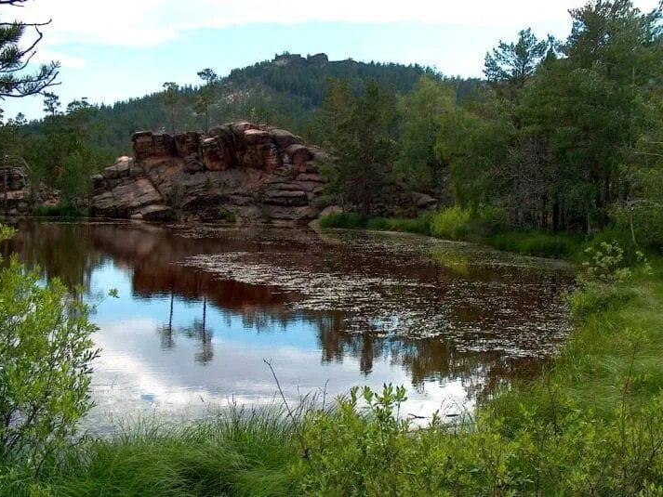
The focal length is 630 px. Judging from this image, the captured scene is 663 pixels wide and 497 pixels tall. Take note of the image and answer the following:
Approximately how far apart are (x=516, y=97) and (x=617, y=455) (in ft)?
106

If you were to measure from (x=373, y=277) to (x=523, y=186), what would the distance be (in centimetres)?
1185

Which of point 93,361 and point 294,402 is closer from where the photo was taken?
point 294,402

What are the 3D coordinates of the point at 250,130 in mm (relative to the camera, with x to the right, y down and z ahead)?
(-7663, -11177, 59857)

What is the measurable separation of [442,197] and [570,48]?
19436mm

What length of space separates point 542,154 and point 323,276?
13660mm

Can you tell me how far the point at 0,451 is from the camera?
4.58m

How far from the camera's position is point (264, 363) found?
31.5 feet

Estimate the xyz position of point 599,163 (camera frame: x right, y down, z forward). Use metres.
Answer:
(9.74, -3.08, 23.20)

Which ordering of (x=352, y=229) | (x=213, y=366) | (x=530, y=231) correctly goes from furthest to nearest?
(x=352, y=229), (x=530, y=231), (x=213, y=366)

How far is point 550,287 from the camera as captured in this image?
1730cm

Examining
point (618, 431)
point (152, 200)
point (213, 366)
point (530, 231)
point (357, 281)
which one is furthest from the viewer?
point (152, 200)

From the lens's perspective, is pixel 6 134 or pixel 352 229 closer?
pixel 352 229

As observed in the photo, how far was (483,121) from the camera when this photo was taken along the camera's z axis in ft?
104

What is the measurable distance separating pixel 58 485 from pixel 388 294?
12.3 meters

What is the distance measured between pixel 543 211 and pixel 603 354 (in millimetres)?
21284

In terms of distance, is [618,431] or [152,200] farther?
[152,200]

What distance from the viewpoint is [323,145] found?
63.1 meters

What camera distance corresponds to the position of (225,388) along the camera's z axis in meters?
8.25

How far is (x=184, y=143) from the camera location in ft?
203

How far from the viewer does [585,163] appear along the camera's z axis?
80.4 feet

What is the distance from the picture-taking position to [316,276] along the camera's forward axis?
63.0ft

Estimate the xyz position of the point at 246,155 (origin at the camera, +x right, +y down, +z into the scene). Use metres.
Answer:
(-8.09, -8.89, 60.44)
